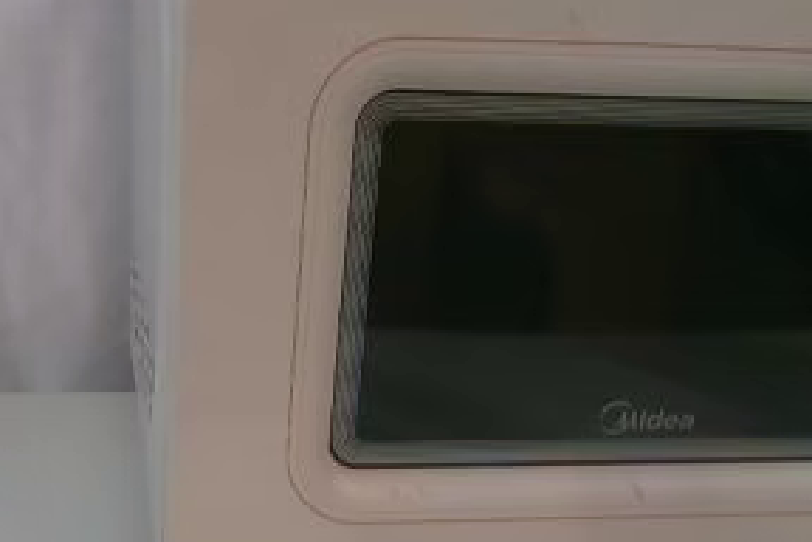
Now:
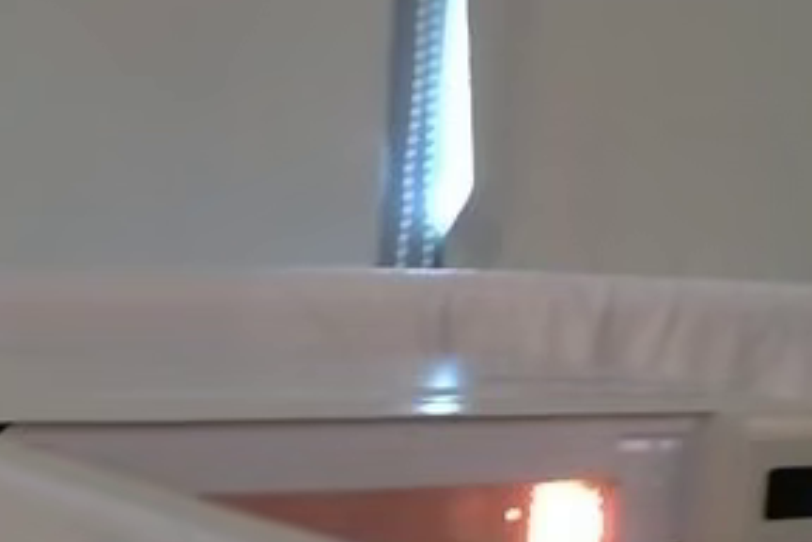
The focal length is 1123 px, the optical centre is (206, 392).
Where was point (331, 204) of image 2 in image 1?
out of view
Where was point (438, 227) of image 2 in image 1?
out of view
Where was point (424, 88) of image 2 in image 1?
out of view
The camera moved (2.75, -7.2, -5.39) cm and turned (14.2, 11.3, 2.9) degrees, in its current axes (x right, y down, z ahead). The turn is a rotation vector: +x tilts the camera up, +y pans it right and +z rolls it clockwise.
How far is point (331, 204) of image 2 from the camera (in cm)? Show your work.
Match in image 1: out of view, so can't triangulate
Depth by eye ≈ 103.5 cm
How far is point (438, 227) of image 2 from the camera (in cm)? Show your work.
Match in image 1: out of view, so can't triangulate
Depth by eye ≈ 106.3 cm
